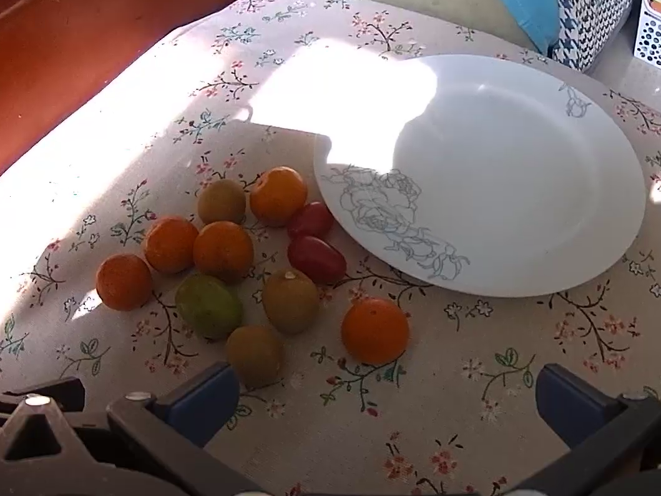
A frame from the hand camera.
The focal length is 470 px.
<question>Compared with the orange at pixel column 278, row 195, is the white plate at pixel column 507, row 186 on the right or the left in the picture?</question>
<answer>Right</answer>
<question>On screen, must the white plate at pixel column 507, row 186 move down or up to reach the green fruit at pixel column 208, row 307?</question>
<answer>Down</answer>
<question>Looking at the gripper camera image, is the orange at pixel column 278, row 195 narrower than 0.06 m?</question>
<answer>Yes</answer>
